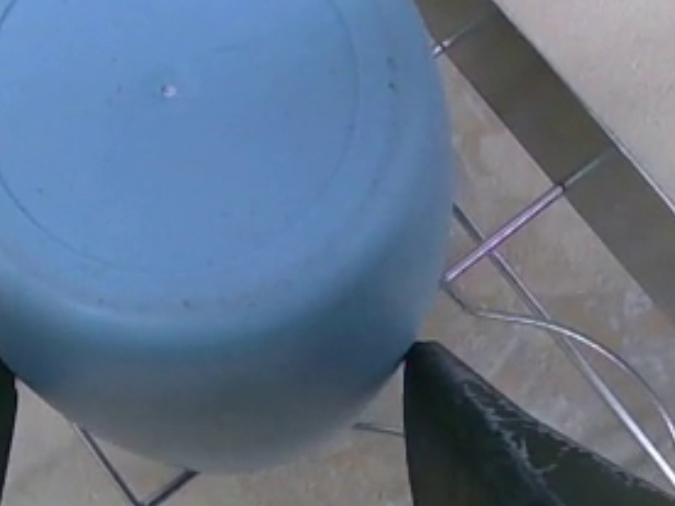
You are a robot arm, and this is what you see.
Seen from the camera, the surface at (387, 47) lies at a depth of 9.3 cm.
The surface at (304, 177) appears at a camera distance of 9.0 cm.
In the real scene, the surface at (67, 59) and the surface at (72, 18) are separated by 0.4 cm, point to point.
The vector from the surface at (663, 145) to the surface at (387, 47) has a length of 18.9 cm.
